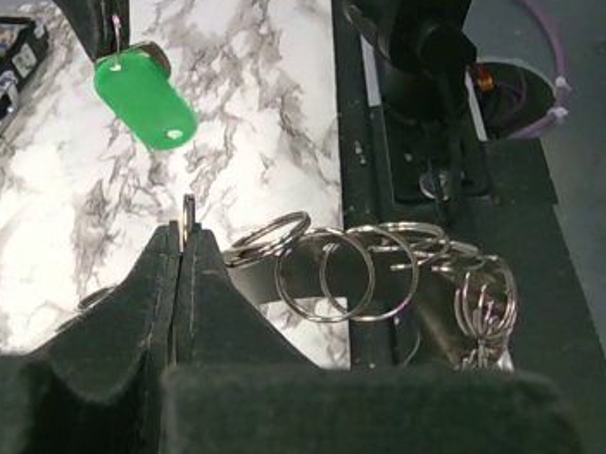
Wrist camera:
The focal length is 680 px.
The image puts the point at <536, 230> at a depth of 497 millimetres.
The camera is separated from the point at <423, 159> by 539 millimetres.
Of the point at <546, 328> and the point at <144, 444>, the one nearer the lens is the point at <144, 444>.
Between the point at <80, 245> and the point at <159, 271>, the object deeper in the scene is the point at <80, 245>.
